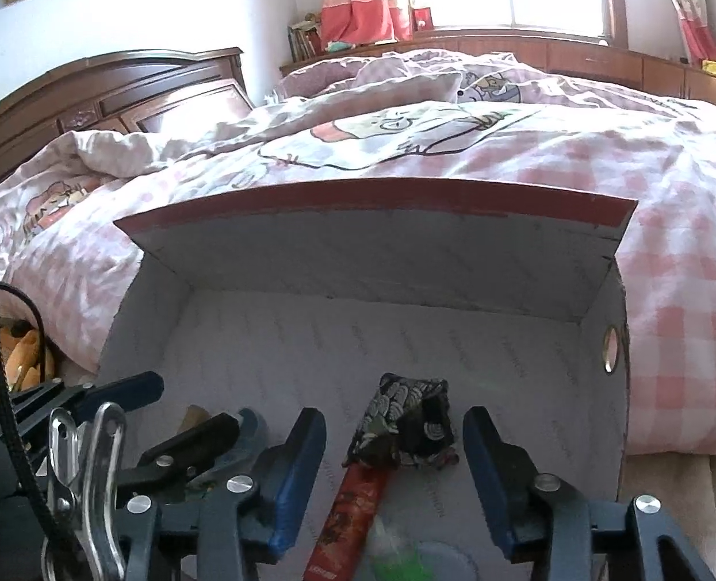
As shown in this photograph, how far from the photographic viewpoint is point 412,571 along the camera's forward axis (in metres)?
0.109

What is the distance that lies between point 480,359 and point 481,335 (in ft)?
0.043

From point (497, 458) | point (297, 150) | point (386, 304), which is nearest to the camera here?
point (497, 458)

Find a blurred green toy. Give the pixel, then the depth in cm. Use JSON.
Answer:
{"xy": [401, 571], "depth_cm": 11.1}

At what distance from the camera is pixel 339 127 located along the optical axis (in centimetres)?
36.0

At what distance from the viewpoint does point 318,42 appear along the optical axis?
2.044 m

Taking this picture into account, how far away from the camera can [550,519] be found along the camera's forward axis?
56 mm

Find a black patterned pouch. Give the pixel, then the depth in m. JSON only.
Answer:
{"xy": [408, 422], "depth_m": 0.124}

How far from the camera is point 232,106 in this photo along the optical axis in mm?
1551

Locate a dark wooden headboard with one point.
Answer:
(126, 93)

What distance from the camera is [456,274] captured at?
15.4 cm

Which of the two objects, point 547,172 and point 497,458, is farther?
point 547,172

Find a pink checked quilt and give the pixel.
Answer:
(711, 307)

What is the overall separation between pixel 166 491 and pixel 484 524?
13.1 cm

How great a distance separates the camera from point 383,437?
0.127 m

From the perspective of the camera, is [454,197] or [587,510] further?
[454,197]

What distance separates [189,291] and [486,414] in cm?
24.2

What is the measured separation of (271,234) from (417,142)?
0.551 feet

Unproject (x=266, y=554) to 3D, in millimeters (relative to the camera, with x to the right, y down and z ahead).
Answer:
(-22, 56, 59)

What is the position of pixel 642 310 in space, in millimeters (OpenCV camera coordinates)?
(140, 6, 133)

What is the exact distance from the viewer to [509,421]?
143 mm

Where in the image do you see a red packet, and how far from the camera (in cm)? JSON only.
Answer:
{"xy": [347, 531], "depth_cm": 12.3}
